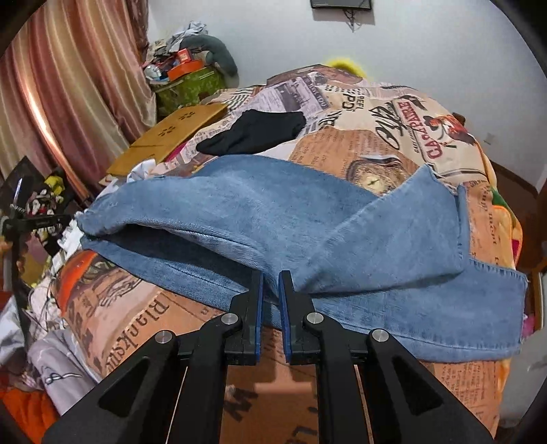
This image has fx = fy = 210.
printed bedspread pixel: column 393, row 123
blue jeans pixel: column 308, row 225
the black folded garment range from camera: 50.7 centimeters
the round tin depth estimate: round tin not visible
